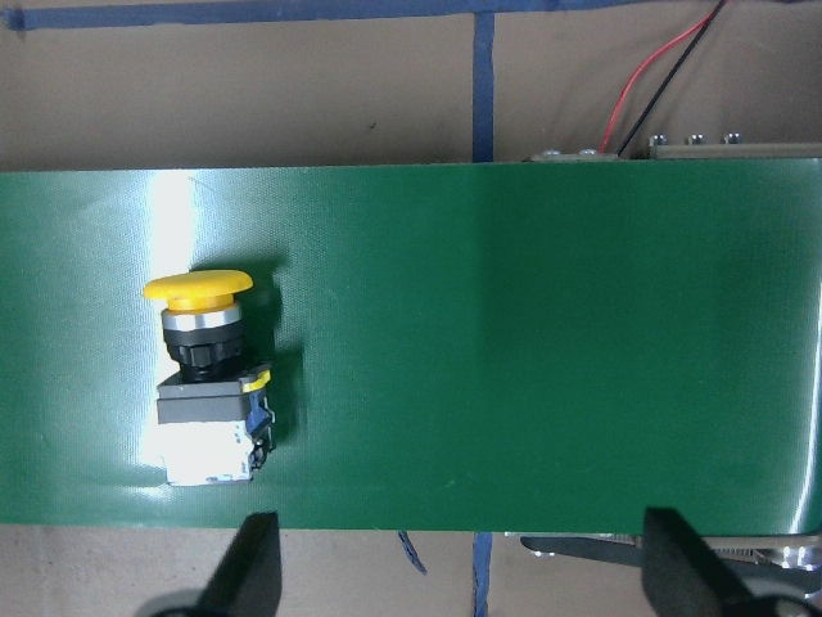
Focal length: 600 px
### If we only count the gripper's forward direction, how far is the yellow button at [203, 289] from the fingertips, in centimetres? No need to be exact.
6

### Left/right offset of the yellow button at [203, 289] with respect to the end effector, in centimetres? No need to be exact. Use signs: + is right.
-9

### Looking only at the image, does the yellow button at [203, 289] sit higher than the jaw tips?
yes

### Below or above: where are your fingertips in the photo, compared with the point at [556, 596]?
above

